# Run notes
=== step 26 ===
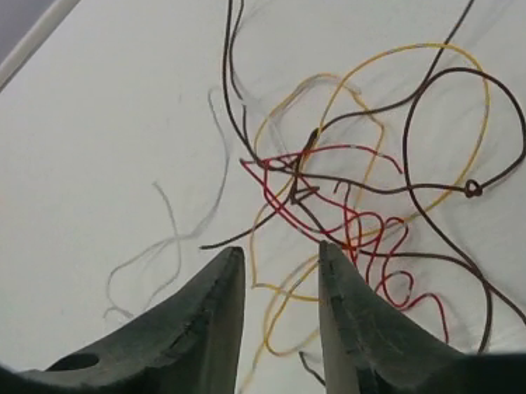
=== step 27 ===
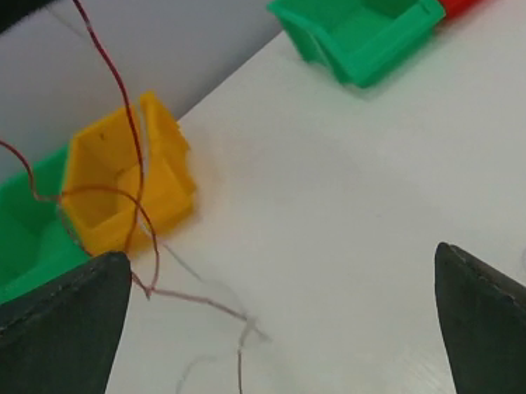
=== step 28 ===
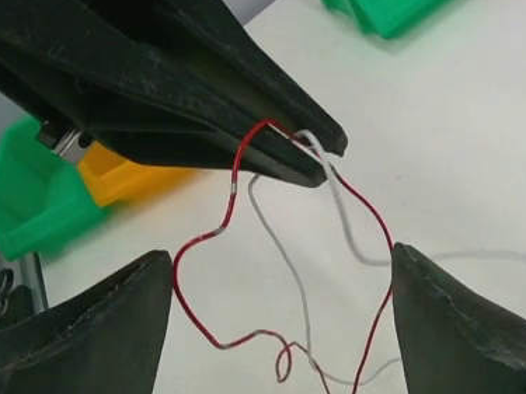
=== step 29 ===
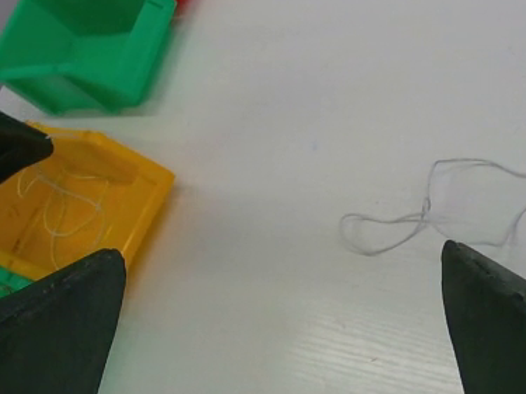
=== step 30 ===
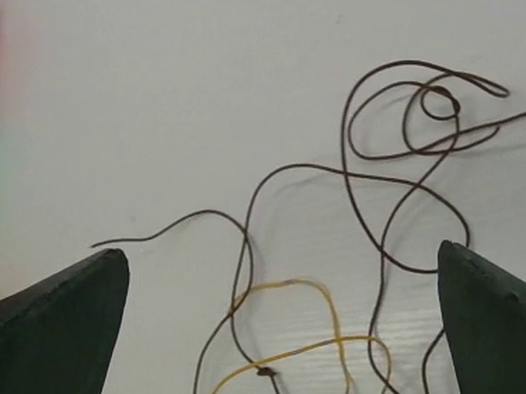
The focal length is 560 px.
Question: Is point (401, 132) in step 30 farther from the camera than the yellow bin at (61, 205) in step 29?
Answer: no

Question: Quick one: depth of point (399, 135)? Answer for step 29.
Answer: 15.5 inches

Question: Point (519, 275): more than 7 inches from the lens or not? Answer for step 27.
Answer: yes

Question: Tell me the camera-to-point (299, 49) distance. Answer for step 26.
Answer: 12.9 inches

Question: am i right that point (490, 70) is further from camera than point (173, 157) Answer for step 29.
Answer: no

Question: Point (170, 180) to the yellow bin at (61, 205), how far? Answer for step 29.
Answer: 6.0 inches

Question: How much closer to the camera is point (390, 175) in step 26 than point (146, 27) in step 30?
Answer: 6.2 inches

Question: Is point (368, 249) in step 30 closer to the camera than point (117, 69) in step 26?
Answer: yes

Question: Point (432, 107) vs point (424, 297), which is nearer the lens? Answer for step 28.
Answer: point (424, 297)

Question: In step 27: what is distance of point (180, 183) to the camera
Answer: 22.6 inches

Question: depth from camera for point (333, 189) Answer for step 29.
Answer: 15.9 inches

